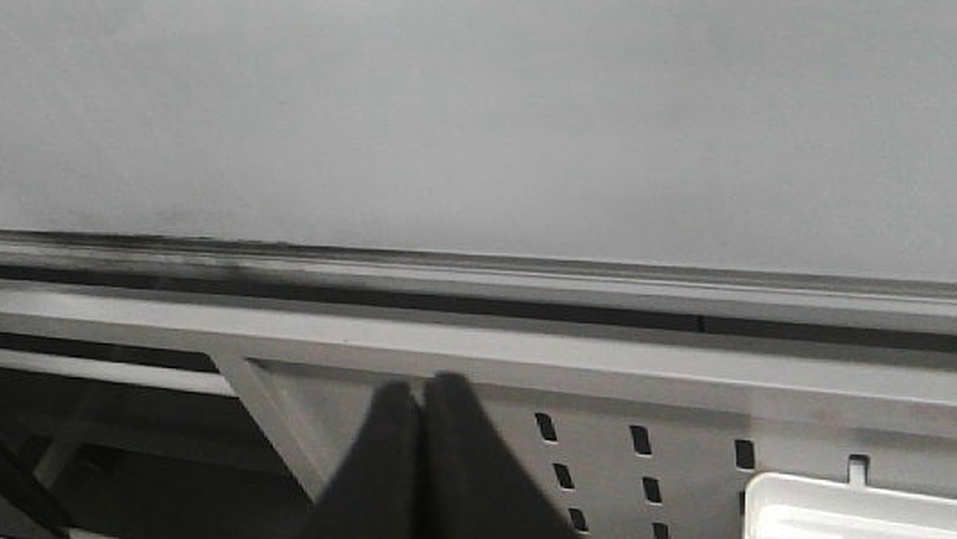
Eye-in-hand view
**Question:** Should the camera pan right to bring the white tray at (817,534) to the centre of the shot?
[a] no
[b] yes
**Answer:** [b] yes

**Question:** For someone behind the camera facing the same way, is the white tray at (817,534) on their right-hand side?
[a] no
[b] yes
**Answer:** [b] yes

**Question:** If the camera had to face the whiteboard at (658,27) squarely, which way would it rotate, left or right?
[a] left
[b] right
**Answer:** [b] right

